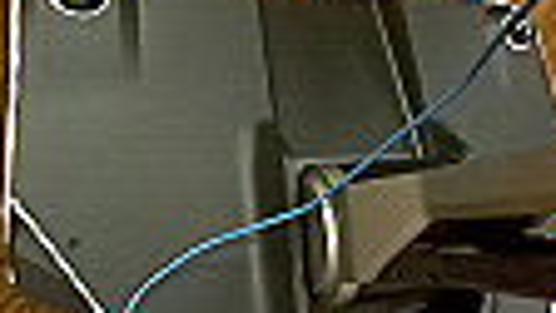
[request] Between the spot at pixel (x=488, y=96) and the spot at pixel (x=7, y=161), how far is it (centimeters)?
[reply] 52.0 centimeters
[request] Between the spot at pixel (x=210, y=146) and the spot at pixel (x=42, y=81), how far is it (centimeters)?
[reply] 15.0 centimeters
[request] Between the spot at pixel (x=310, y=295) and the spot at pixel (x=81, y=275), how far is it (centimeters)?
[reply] 18.2 centimeters
